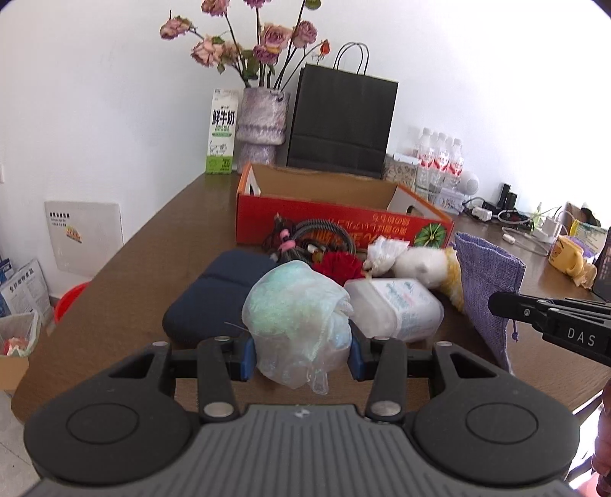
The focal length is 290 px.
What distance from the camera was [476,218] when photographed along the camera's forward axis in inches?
29.75

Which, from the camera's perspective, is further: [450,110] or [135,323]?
[450,110]

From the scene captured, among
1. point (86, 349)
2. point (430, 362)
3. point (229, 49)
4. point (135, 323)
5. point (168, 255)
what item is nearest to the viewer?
point (430, 362)

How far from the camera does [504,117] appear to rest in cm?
74.6

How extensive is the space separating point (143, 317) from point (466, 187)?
3.079 ft

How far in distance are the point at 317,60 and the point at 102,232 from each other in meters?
0.936

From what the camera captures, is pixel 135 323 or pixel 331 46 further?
pixel 331 46

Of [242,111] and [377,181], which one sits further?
[242,111]

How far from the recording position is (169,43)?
0.611 m

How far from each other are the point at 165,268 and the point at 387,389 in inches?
11.59

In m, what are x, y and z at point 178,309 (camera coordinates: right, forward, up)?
(-0.099, 0.210, -0.043)

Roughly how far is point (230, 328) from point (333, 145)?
614 mm

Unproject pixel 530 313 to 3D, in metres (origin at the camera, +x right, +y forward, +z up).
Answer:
(0.194, 0.183, -0.050)

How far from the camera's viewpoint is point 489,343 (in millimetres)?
241

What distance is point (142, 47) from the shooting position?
1.971 ft

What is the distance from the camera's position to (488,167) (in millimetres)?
836

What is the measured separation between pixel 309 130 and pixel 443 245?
0.450 metres

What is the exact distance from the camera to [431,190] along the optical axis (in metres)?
0.714

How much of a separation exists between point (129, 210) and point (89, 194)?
7.59 inches

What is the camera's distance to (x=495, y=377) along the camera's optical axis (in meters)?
0.066

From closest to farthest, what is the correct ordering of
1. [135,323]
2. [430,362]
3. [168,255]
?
[430,362] → [135,323] → [168,255]

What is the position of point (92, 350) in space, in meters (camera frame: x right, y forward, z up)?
(-0.173, 0.177, -0.077)

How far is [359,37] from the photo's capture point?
25.26 inches
